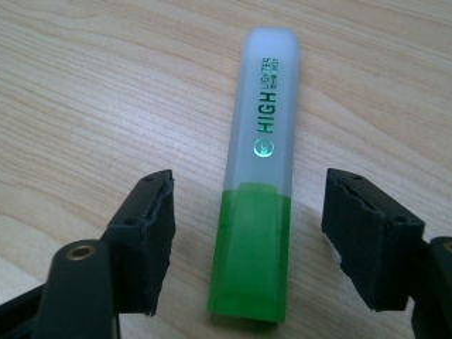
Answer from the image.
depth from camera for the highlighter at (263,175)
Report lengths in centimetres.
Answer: 10.7 centimetres
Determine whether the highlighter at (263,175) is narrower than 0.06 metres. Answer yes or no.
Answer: yes
